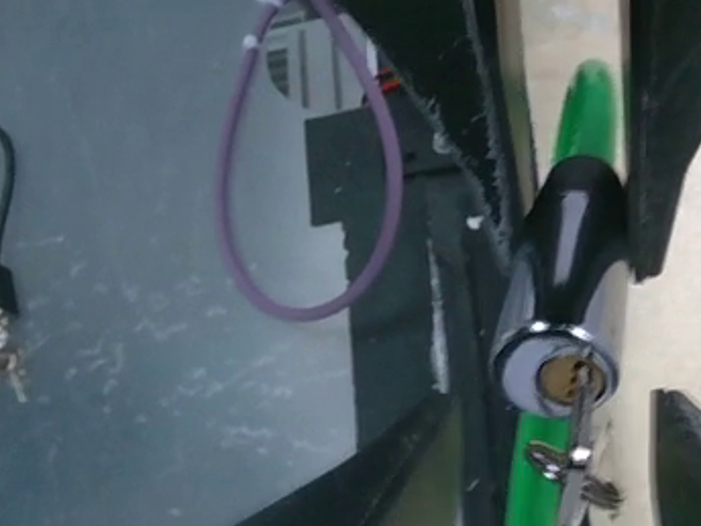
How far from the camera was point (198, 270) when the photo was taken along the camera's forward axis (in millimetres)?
525

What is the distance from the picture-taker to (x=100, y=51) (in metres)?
0.595

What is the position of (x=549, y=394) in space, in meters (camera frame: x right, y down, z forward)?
(0.033, 0.022, 0.144)

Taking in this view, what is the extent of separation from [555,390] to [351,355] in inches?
13.17

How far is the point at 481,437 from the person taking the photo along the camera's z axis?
43.8 cm

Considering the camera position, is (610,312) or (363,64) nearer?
(610,312)

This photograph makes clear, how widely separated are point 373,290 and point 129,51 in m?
0.230

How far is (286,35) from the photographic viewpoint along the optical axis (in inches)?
21.51

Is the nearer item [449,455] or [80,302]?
[449,455]

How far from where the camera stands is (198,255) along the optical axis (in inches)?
20.76

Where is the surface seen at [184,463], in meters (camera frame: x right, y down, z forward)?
(-0.083, 0.105, 0.494)

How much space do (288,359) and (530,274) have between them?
1.148ft

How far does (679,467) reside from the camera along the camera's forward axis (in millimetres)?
106

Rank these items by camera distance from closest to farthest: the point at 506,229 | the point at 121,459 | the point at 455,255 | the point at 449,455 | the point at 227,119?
1. the point at 449,455
2. the point at 506,229
3. the point at 455,255
4. the point at 121,459
5. the point at 227,119

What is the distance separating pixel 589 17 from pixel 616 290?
376mm

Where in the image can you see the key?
(575, 451)

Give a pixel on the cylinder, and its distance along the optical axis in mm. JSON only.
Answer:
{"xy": [563, 298], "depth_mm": 141}

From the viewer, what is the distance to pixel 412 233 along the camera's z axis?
1.581 feet

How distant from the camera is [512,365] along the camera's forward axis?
0.144 meters
